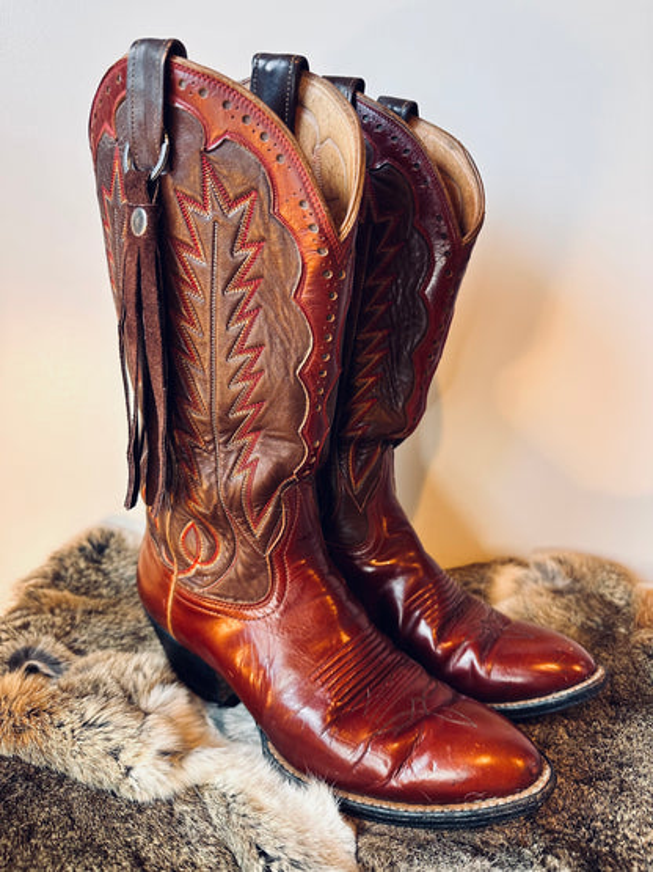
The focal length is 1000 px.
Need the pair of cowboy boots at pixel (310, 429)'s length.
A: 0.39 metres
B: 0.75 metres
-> A: 0.39 metres
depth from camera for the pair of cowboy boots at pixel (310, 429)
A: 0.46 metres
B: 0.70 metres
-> A: 0.46 metres
